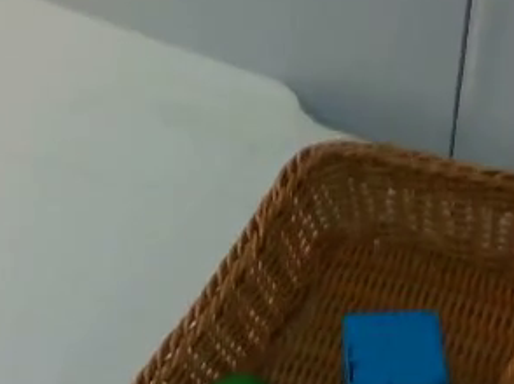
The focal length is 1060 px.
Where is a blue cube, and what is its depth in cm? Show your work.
Position in the image: (394, 362)
Opposite edges: (345, 379), (448, 379)
Apparent size = 448 - 345 = 103 px
True size: about 5.0 cm
Distance = focal length * true size / apparent size = 1060 * 5.0 / 103 = 51.5 cm
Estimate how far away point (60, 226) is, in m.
0.706
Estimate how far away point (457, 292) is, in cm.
63.1
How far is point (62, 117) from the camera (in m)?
0.777
